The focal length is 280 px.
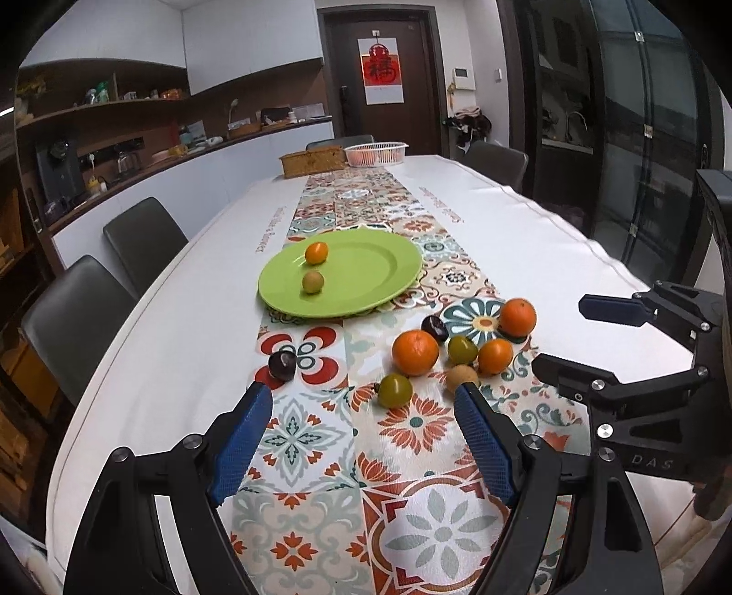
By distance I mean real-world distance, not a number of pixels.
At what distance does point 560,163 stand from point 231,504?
100.70 inches

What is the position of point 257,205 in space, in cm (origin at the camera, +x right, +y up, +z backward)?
(-31.8, 32.1, -77.0)

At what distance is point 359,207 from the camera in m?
0.606

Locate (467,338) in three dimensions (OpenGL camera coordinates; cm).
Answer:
(9.2, -2.4, -23.5)

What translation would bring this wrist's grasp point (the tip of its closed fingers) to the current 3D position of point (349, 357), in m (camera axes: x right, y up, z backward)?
(-0.013, -0.010, -0.137)

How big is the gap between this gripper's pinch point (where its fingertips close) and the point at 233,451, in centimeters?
7.0

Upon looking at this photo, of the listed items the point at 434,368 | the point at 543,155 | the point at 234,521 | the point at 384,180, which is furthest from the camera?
the point at 543,155

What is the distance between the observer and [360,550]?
13.1 cm

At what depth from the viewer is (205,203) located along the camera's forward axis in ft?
4.859

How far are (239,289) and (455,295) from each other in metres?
0.303

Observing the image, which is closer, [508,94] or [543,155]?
[508,94]

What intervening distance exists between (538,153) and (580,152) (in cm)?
58.2

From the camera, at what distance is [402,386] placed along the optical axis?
20.9 cm

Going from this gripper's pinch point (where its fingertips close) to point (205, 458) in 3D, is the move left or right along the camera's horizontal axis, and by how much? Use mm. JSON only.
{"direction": "left", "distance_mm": 48}

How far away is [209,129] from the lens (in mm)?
1726

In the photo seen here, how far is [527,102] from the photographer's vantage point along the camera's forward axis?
50.89 inches

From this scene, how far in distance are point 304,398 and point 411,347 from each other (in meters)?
0.102

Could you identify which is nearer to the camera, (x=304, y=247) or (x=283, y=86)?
(x=304, y=247)

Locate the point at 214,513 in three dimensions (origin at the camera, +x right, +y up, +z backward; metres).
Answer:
(-0.037, -0.050, -0.049)

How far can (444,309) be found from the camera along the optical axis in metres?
0.305

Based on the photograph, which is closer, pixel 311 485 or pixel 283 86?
pixel 311 485

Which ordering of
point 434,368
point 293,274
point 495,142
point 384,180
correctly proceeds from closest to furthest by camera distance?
point 434,368, point 293,274, point 384,180, point 495,142

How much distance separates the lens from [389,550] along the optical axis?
130mm

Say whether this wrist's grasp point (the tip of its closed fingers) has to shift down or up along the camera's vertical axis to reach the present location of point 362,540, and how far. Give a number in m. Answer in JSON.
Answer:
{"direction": "down", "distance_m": 0.114}

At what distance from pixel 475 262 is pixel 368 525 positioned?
348mm

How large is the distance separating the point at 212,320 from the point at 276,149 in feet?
6.184

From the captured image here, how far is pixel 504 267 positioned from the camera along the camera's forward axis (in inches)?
14.06
